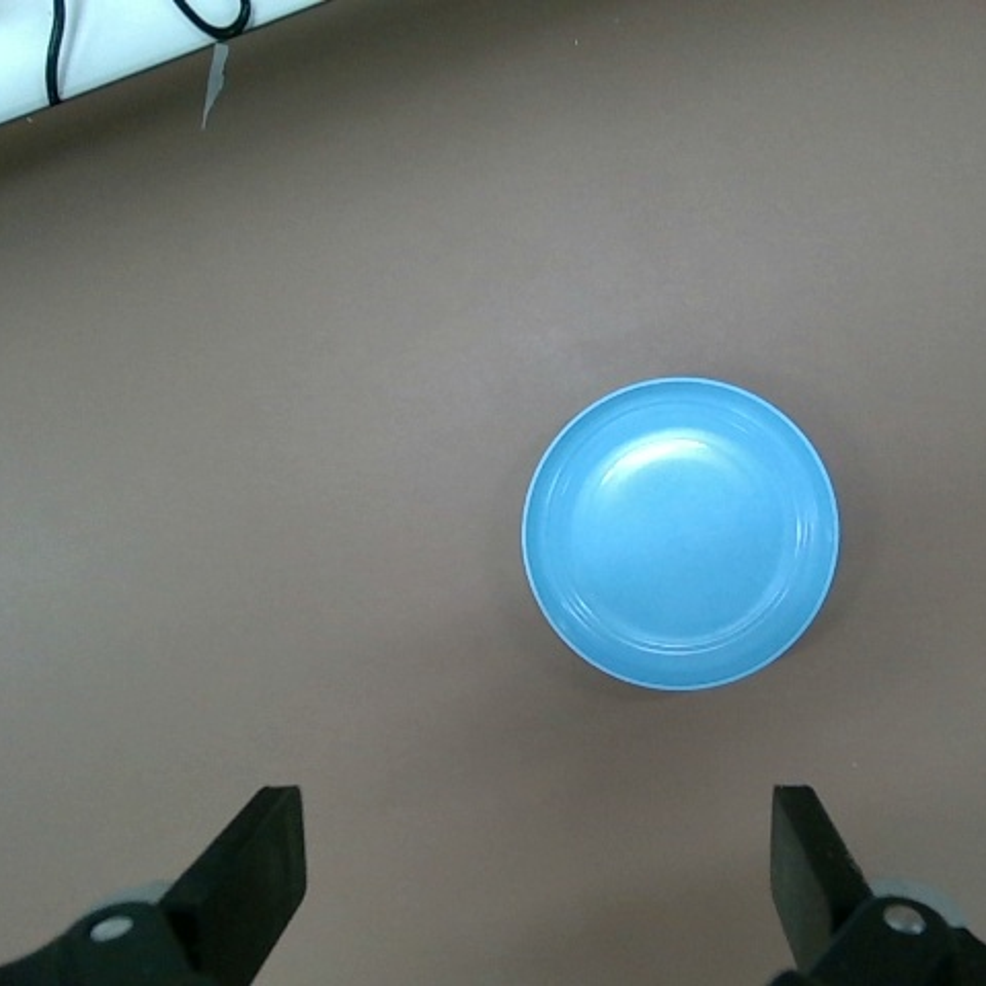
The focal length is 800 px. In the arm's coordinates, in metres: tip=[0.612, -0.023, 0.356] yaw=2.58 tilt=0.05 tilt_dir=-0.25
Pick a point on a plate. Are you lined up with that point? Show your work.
Plate: at (680, 512)
Spot straight below the gripper: (602, 539)
Error right in the image ~ 0.050 m
Error up in the image ~ 0.018 m
Image right, in the arm's axes = (cos(yaw), sin(yaw)) = (cos(2.58), sin(2.58)) = (-0.846, 0.533)
Image up, in the arm's axes = (-sin(yaw), cos(yaw)) = (-0.533, -0.846)
Move = error right * image right + error up * image up = 0.050 * (-0.846, 0.533) + 0.018 * (-0.533, -0.846) = (-0.052, 0.011) m
New position = tip + move = (0.612, -0.023) + (-0.052, 0.011) = (0.560, -0.012) m
Length of the move = sqrt((-0.052)**2 + 0.011**2) = 0.053 m
Lined up (within 0.02 m)? 0.053 >= 0.02, so no
